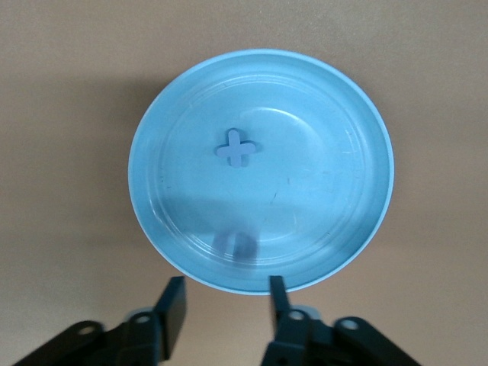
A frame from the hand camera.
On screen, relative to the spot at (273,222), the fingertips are lower.
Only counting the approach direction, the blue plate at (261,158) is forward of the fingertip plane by 77 mm.
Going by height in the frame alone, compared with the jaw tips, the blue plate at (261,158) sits higher.
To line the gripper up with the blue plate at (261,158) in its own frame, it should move 24 mm to the right and 72 mm up.
